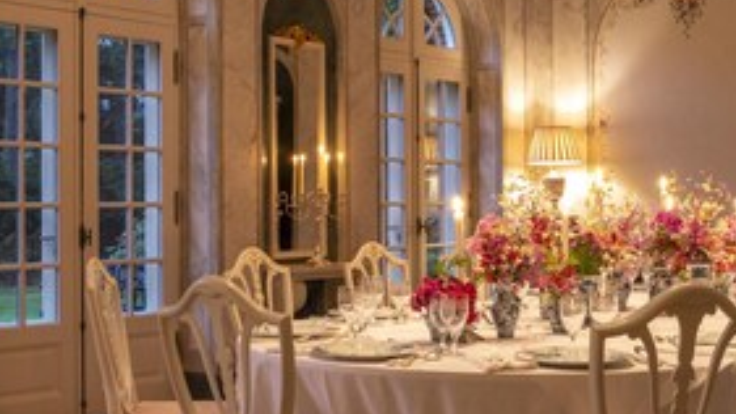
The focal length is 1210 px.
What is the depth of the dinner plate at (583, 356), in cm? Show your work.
Edges: (527, 353), (635, 357)
Physical size ≈ 29.0 cm
Size in the image = √((635 − 527)² + (357 − 353)²) = 108 px
Depth = focal length × physical size / size in the image = 1210 × 29.0 / 108 = 324.9 cm
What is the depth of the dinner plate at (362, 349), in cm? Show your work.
Edges: (315, 346), (413, 352)
Physical size ≈ 27.6 cm
Size in the image = √((413 − 315)² + (352 − 346)²) = 98 px
Depth = focal length × physical size / size in the image = 1210 × 27.6 / 98 = 340.8 cm
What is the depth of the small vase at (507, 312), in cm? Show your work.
Edges: (505, 284), (504, 339)
Physical size ≈ 17.0 cm
Size in the image = √((505 − 504)² + (339 − 284)²) = 55 px
Depth = focal length × physical size / size in the image = 1210 × 17.0 / 55 = 374.0 cm
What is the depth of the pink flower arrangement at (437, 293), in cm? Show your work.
Edges: (412, 291), (476, 307)
Physical size ≈ 19.4 cm
Size in the image = √((476 − 412)² + (307 − 291)²) = 66 px
Depth = focal length × physical size / size in the image = 1210 × 19.4 / 66 = 355.7 cm
